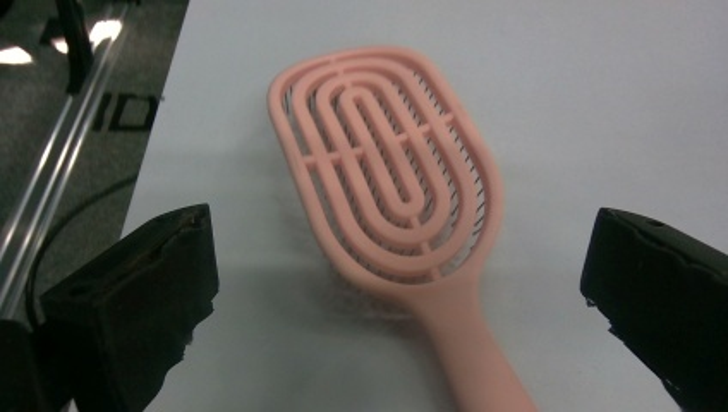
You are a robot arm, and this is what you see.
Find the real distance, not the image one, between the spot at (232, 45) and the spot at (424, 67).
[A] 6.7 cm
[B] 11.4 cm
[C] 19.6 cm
[B] 11.4 cm
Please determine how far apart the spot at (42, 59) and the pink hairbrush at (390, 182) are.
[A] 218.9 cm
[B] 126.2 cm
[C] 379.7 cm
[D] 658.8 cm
[B] 126.2 cm
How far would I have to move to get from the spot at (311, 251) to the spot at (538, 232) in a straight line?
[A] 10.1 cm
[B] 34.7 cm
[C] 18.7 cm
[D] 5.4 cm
[A] 10.1 cm
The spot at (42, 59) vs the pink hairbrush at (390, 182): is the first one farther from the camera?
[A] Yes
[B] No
[A] Yes
